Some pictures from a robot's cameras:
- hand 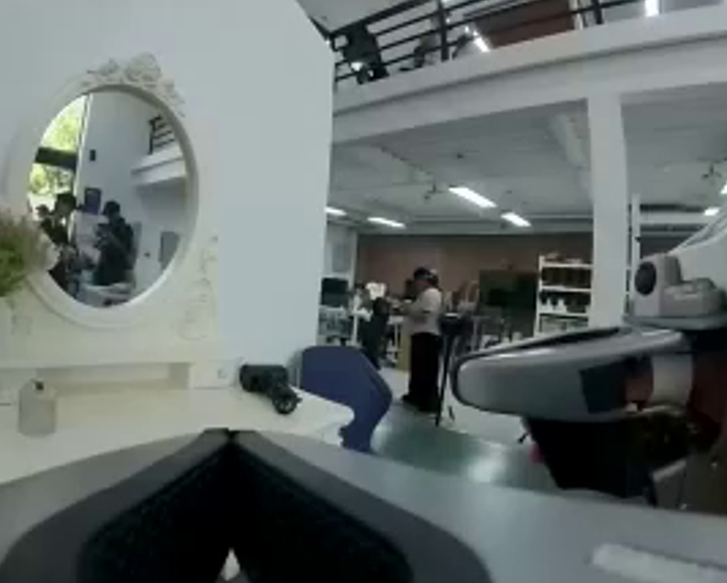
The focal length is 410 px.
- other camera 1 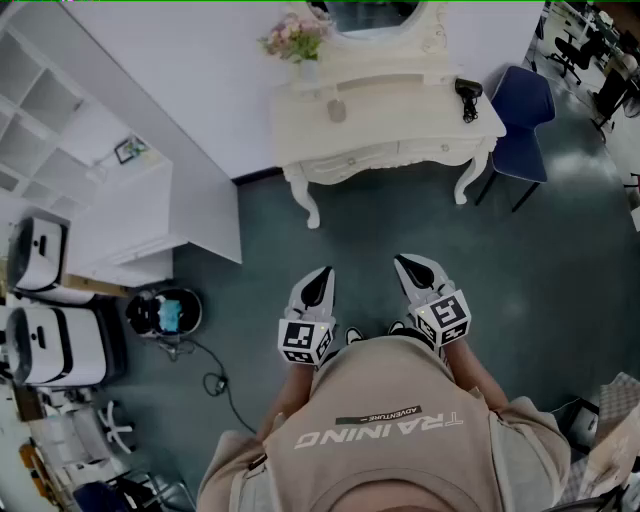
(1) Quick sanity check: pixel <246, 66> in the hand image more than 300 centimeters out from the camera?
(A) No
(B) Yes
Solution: (A) No
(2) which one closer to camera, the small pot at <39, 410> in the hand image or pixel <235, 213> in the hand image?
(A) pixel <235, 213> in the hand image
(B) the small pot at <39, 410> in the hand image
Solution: (B) the small pot at <39, 410> in the hand image
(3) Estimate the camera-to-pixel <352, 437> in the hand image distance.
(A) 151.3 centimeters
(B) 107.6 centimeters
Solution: (A) 151.3 centimeters
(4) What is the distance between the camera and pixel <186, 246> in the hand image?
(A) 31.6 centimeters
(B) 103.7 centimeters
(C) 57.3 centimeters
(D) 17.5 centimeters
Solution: (B) 103.7 centimeters
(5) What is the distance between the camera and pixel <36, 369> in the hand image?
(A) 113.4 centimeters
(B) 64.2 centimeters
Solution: (B) 64.2 centimeters
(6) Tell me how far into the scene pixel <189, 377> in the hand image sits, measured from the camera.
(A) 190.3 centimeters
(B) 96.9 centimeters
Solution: (B) 96.9 centimeters
